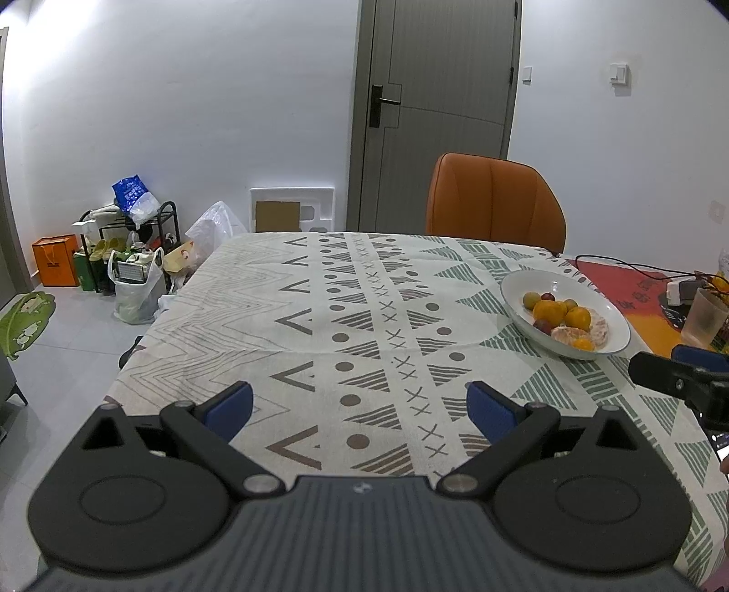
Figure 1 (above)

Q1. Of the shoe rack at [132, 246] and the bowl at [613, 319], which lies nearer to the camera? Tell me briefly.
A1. The bowl sits closer.

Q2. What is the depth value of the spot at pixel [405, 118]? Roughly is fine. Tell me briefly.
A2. Roughly 159 cm.

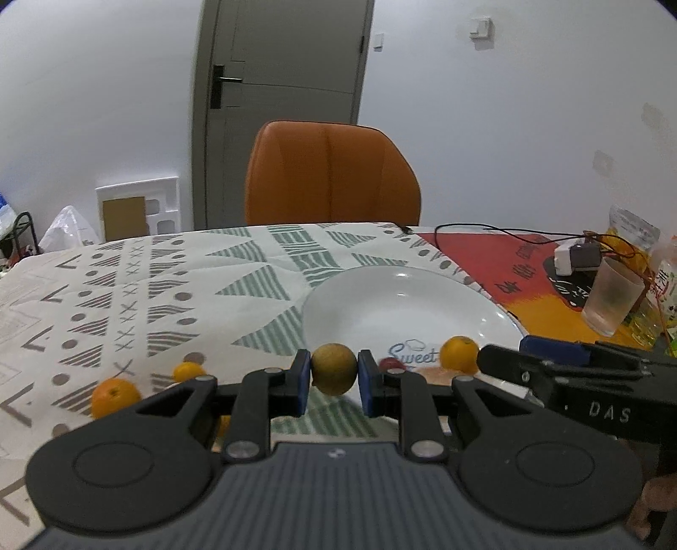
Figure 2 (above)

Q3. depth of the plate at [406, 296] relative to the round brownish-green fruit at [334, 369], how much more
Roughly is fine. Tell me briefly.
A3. Estimated 19 cm.

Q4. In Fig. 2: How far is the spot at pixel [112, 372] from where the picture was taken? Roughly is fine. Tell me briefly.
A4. Approximately 20 cm.

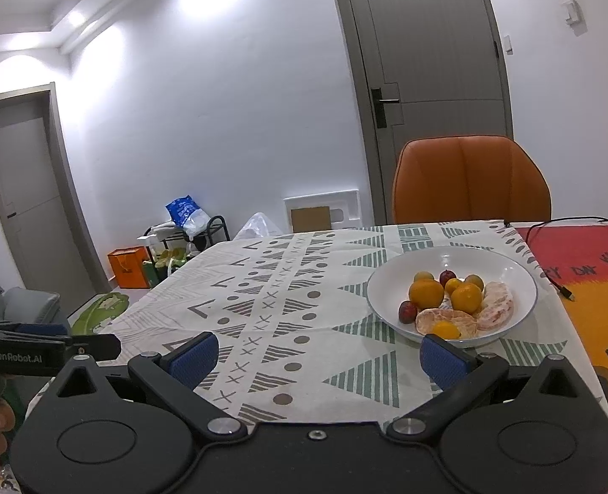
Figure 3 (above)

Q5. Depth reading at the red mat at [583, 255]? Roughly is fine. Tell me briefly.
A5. 38 cm or so.

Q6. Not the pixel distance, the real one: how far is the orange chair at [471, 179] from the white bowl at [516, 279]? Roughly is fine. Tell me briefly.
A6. They're about 58 cm apart.

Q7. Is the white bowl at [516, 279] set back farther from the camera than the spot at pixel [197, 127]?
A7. Nope

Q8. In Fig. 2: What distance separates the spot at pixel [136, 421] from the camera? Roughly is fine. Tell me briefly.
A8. Its depth is about 6 cm.

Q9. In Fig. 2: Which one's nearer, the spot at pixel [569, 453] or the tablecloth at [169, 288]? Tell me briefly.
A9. The spot at pixel [569, 453], by the look of it.

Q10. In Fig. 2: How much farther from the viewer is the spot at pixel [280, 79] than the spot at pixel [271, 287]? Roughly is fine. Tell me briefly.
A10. By about 101 cm.

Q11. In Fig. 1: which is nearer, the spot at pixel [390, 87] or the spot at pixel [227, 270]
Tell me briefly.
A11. The spot at pixel [227, 270] is the nearer one.

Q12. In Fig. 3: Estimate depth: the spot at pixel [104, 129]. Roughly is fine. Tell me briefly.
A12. Roughly 212 cm.

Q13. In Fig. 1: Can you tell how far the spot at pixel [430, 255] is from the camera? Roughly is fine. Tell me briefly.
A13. Maybe 58 cm.

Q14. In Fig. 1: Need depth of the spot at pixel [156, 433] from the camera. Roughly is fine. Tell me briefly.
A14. Estimated at 8 cm.

